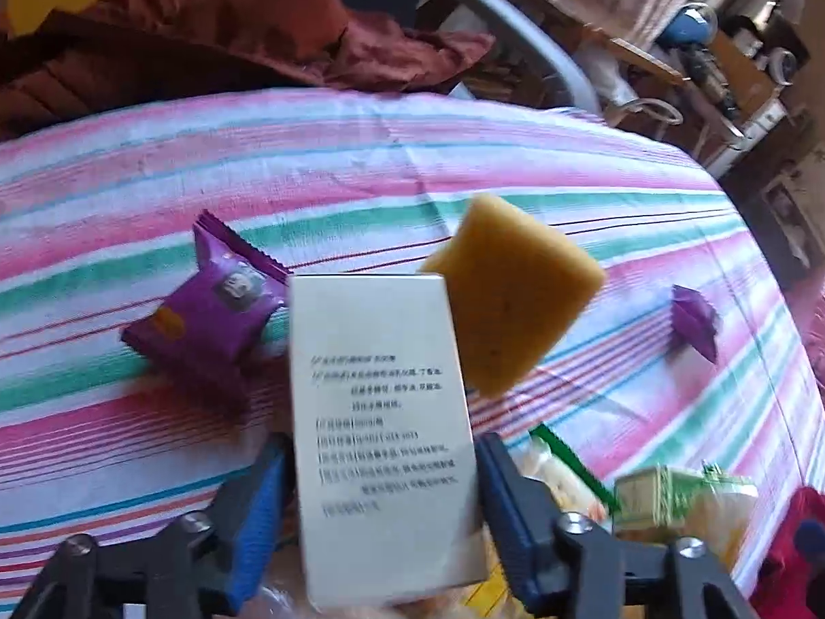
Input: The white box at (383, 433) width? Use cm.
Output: 4.8 cm
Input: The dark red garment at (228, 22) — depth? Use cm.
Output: 24.9 cm
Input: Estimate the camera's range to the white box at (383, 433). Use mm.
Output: 109 mm
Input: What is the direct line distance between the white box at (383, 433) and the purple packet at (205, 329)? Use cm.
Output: 7.0 cm
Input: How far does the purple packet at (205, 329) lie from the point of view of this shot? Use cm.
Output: 13.2 cm
